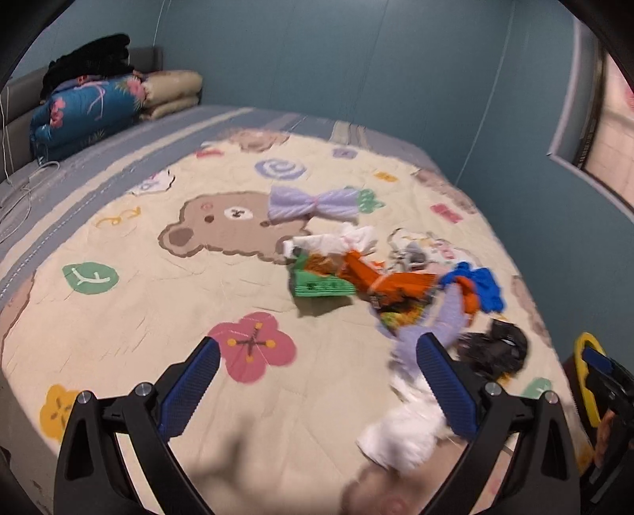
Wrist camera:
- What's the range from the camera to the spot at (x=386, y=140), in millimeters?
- 1228 mm.
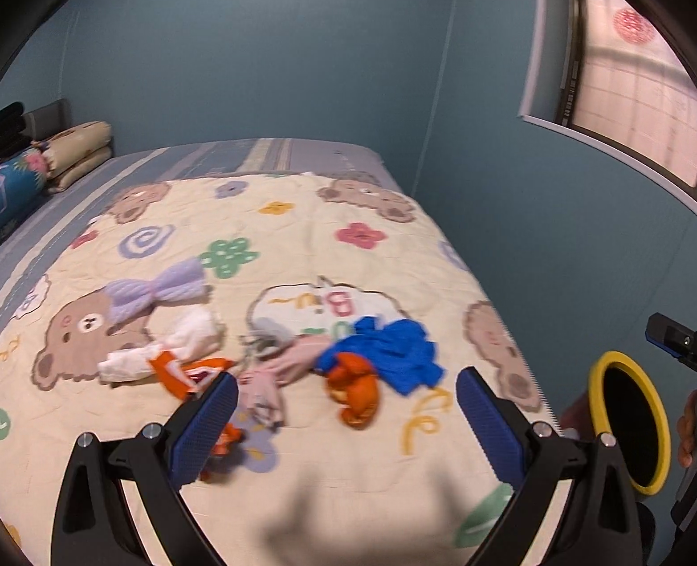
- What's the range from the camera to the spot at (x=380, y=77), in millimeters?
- 1208 mm.
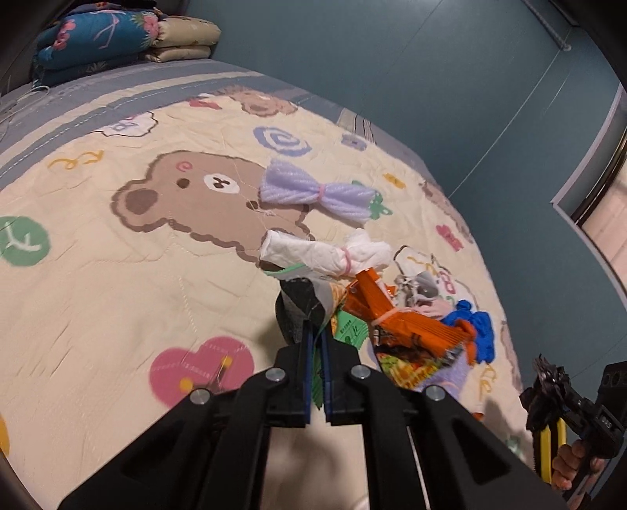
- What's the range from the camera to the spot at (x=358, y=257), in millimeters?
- 252 mm.
